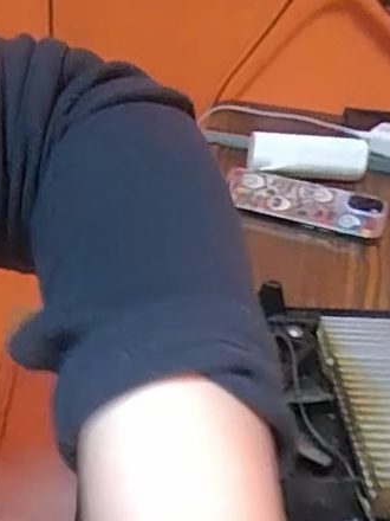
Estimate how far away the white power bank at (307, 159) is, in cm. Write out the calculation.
Endpoints: (247, 152), (367, 160)
Real size ≈ 11.5 cm
Size in the image = √((367 - 247)² + (160 - 152)²) = 120 px
Focal length ≈ 660 px
Distance = focal length × real size / size in the image = 660 × 11.5 / 120 = 63.2 cm
